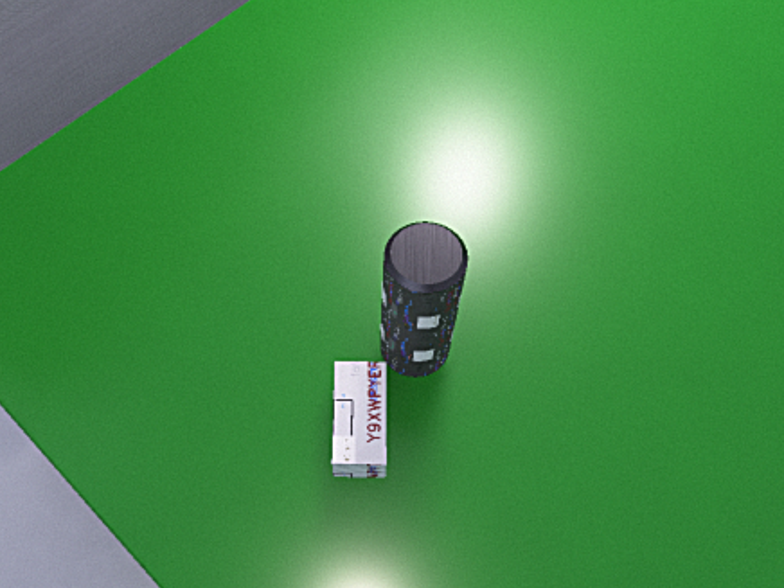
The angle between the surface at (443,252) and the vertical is 90 deg.
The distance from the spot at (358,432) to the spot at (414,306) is 10.4 cm.
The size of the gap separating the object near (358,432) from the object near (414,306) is 0.8 cm.
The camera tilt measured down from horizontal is 60 deg.
